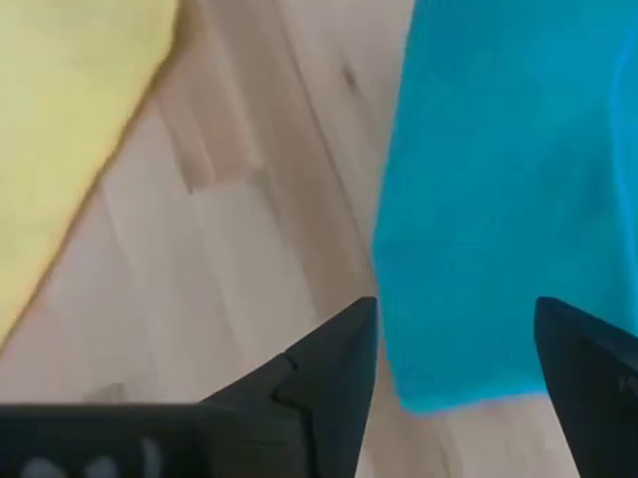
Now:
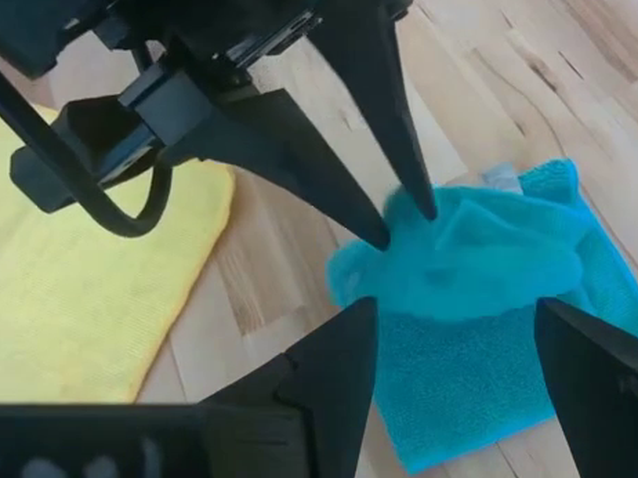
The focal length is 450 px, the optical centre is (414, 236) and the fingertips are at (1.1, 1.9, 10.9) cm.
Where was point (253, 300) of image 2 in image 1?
[202, 150]
